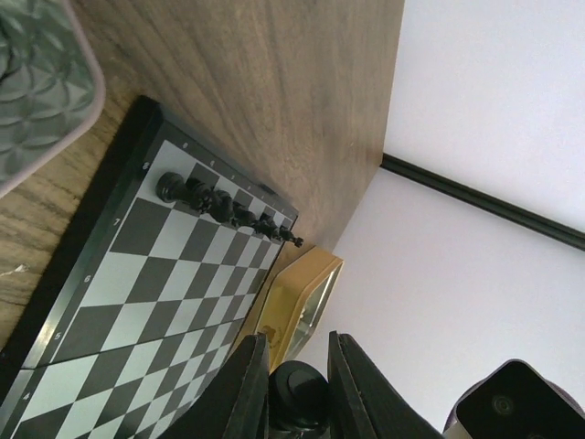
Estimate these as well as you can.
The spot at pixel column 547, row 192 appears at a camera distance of 74.6 cm.
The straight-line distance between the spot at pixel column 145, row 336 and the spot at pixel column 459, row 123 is 68.9 cm.
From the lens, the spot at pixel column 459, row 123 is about 71.0 cm away.
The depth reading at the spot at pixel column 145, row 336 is 24.8 cm.
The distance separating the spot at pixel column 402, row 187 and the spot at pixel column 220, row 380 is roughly 91.9 cm.
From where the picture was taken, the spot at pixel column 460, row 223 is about 87.3 cm away.
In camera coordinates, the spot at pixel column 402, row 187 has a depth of 92.9 cm.
